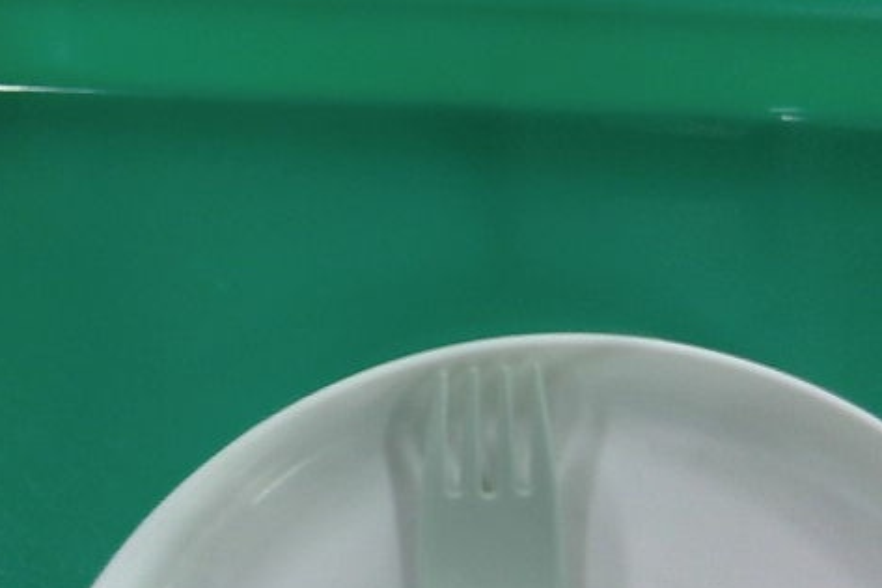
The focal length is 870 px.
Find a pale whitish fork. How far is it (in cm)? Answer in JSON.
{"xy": [491, 562], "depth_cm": 15.1}
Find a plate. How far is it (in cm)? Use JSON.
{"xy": [769, 547], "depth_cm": 15.3}
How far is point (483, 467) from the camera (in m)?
0.151
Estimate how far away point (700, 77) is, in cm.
15.0
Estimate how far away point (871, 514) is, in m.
0.151
